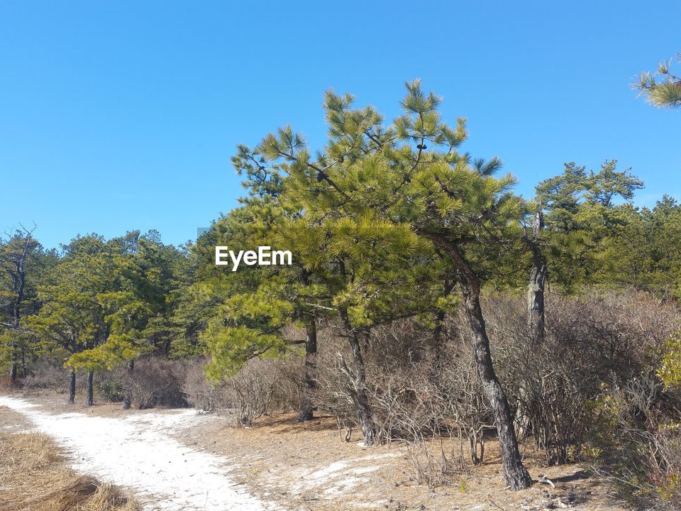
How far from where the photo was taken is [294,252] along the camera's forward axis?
6.00 metres

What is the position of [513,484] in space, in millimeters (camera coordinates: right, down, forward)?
(1971, 2610, 5309)

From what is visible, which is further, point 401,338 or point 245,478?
point 401,338

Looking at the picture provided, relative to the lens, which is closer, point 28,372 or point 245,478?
point 245,478

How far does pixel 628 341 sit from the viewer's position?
741 cm

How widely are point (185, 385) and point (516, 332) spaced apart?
46.5ft

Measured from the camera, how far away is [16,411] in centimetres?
1874

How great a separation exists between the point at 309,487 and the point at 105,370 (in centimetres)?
1934

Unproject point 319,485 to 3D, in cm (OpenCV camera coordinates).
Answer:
(-31, 340, 685)

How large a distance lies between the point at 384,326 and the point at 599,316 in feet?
13.8

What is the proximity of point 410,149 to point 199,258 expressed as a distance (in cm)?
1696

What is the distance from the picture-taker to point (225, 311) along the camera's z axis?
12.5 meters

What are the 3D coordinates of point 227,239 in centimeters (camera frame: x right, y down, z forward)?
(-331, -47, 1345)

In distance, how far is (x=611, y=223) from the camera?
31.0 metres

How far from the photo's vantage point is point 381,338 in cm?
1034

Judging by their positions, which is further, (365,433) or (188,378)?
(188,378)

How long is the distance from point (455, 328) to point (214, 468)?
5.52 m

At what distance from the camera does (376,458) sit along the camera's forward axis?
7.79m

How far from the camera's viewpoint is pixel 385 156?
5618 mm

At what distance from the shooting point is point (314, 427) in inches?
458

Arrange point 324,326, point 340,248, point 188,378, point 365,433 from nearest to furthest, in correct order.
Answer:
1. point 340,248
2. point 365,433
3. point 324,326
4. point 188,378

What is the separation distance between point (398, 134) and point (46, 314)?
2273cm

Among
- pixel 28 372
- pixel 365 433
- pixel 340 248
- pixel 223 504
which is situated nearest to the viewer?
pixel 340 248
